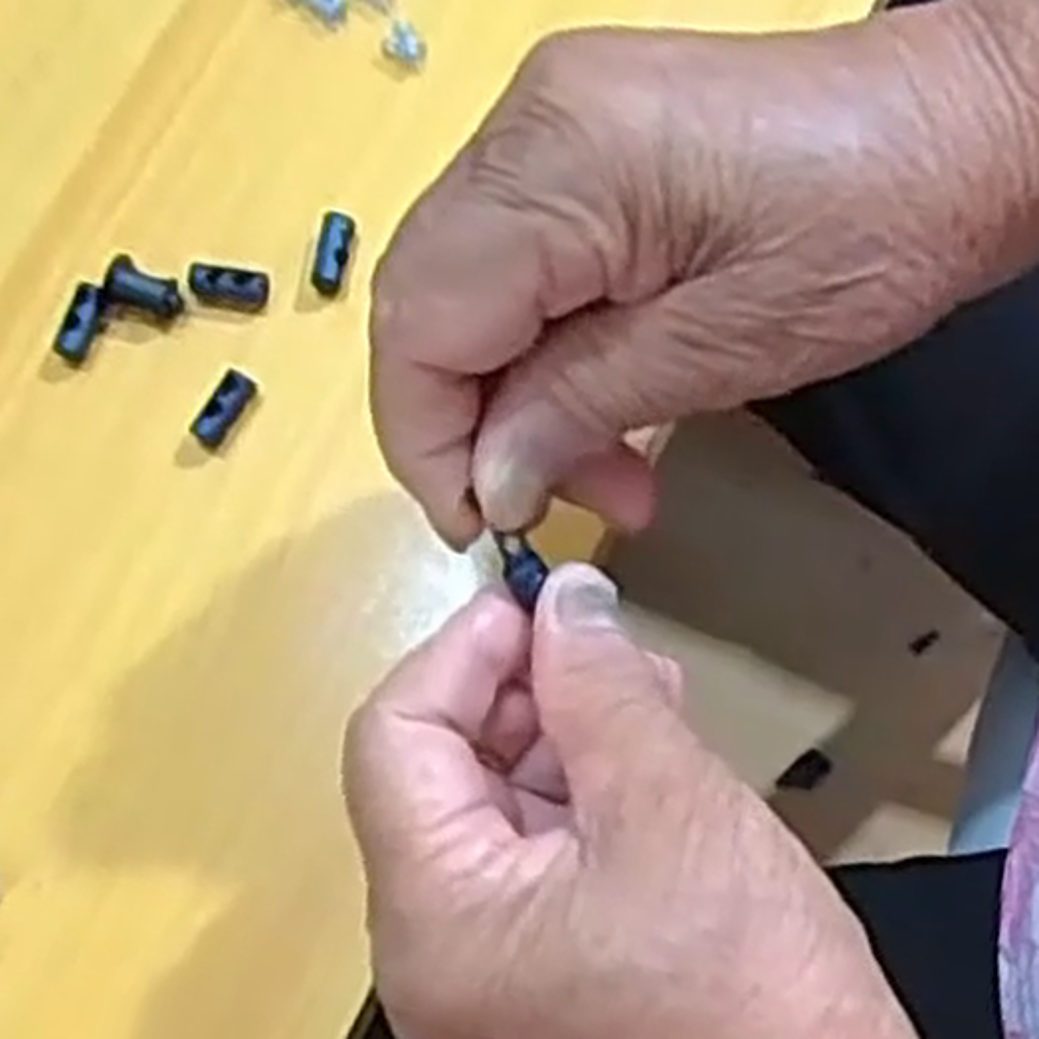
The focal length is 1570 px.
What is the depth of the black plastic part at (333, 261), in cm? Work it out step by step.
Opposite edges: (342, 212), (323, 298)
Actual size: about 2.1 cm
Size in pixels = sqrt((342 - 323)^2 + (298 - 212)^2) = 88 px
Depth = focal length * actual size / size in pixels = 1570 * 2.1 / 88 = 37.5 cm
